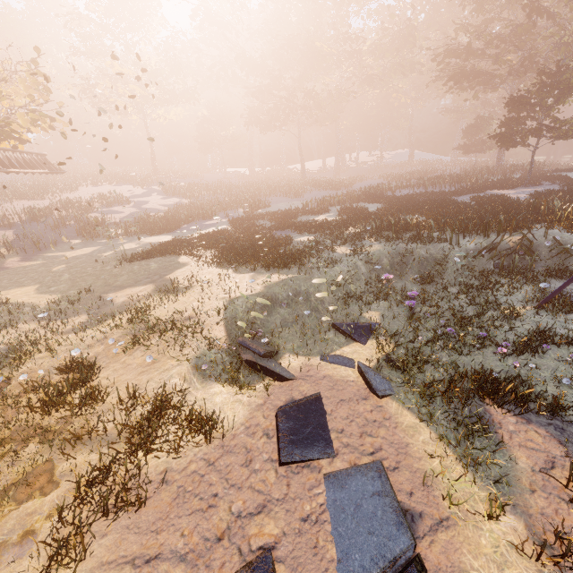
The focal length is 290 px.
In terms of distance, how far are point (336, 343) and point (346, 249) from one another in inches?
267

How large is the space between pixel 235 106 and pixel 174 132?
17839mm

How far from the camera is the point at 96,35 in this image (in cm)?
3988

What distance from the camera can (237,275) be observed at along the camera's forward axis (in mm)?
12852

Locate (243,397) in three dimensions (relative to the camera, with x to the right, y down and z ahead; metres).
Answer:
(-1.09, 2.80, 7.20)

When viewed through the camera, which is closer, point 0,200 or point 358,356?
point 358,356

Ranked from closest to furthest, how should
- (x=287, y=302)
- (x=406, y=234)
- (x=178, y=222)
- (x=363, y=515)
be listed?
(x=363, y=515) → (x=287, y=302) → (x=406, y=234) → (x=178, y=222)

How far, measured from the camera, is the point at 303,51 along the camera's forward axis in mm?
41562

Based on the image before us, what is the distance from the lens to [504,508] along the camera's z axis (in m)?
4.40

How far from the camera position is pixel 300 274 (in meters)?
11.8

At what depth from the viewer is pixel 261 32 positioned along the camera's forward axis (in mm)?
42844

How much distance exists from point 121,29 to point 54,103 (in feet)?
121

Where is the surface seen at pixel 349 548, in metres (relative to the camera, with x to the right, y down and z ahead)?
(0.91, 3.79, 4.15)

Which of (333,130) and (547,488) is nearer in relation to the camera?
(547,488)

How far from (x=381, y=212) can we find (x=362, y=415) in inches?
677

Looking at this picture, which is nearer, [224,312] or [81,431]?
[81,431]

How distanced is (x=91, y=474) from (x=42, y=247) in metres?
25.2

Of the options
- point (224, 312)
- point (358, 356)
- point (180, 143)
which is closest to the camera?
point (358, 356)

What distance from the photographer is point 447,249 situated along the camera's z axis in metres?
12.6

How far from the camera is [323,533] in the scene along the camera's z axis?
4.38m

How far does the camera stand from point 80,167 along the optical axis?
63.6 metres

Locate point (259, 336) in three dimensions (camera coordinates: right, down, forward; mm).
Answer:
(-857, 1560, 8992)

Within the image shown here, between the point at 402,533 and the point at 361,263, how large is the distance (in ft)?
33.3
